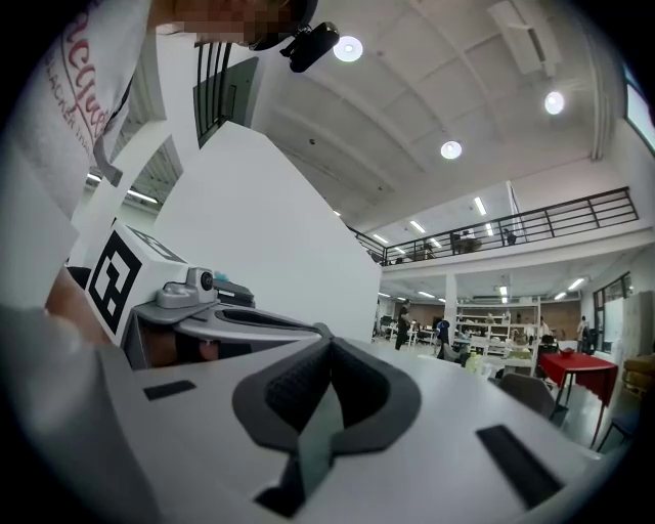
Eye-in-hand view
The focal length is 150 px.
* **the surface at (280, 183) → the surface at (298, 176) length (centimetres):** 38.1
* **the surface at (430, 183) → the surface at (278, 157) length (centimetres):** 516.2
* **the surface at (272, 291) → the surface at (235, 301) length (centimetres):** 91.6
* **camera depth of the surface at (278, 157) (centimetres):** 237.3
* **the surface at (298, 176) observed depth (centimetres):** 252.4
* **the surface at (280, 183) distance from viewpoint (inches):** 92.3
